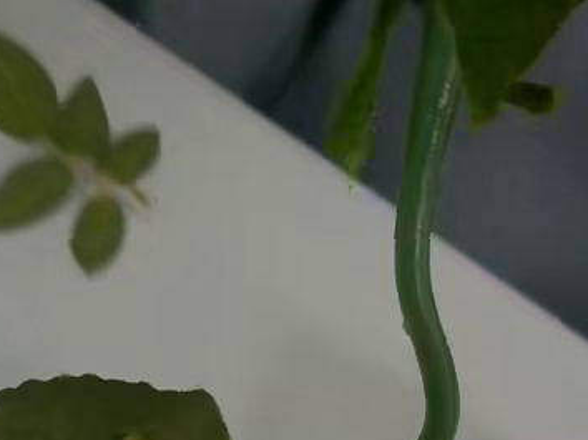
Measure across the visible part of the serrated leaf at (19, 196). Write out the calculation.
True size ≈ 3.3 cm
Edges: (7, 172), (32, 223)
Size in pixels = sqrt((32 - 7)^2 + (223 - 172)^2) = 57 px
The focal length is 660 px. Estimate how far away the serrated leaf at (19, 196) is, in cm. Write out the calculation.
Depth = focal length * true size / size in pixels = 660 * 3.3 / 57 = 38.2 cm
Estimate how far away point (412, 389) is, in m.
0.41
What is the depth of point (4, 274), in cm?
34.8
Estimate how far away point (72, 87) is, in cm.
39.4
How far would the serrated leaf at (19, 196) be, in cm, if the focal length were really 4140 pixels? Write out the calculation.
Depth = focal length * true size / size in pixels = 4140 * 3.3 / 57 = 239.7 cm
